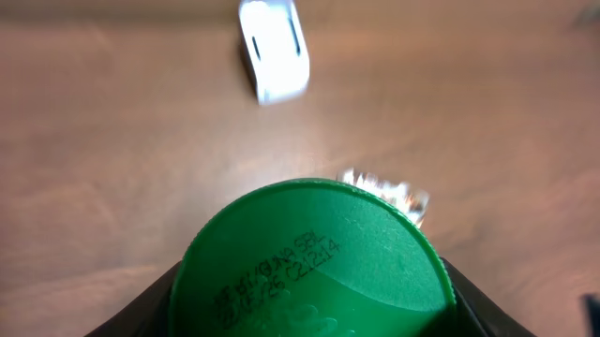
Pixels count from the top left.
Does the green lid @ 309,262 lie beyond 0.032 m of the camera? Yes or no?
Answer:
yes
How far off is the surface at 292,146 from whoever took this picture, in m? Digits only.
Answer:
0.499
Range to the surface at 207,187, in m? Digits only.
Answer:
0.452
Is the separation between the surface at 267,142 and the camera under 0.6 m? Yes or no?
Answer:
yes
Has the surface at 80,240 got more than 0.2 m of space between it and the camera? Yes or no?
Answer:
yes
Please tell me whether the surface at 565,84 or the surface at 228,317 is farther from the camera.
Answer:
surface at 565,84
